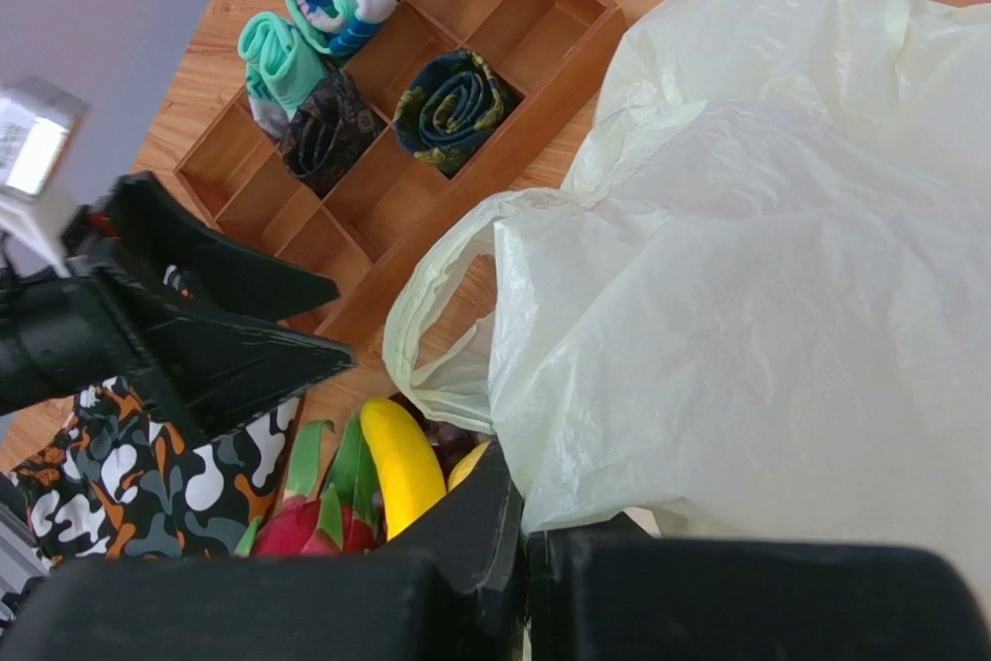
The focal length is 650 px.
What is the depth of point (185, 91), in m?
0.701
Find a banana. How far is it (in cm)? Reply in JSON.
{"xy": [413, 488], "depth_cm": 38.3}
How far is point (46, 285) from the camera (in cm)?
29.5
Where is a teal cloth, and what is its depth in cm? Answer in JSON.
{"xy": [283, 63], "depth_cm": 51.2}
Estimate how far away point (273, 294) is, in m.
0.390
